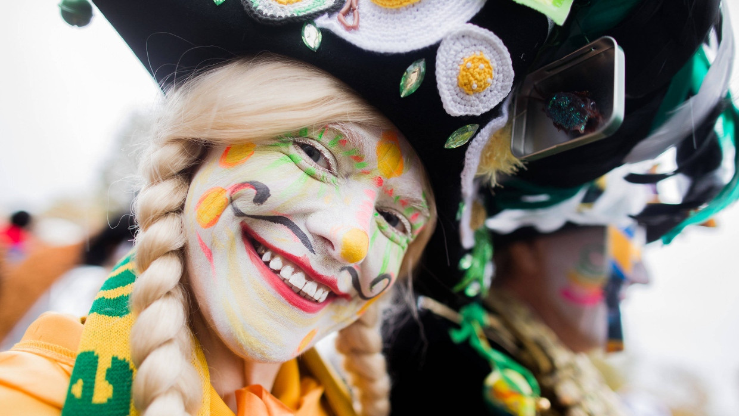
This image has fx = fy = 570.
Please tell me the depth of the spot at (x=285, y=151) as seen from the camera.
Approximately 40.8 centimetres
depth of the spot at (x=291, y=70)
Approximately 41.2 centimetres
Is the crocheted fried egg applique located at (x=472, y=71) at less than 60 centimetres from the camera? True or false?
True
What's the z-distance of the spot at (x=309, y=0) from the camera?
Approximately 39.5 centimetres
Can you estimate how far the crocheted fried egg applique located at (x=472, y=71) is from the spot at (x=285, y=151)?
Approximately 14.5 centimetres
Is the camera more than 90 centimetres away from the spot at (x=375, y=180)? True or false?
False
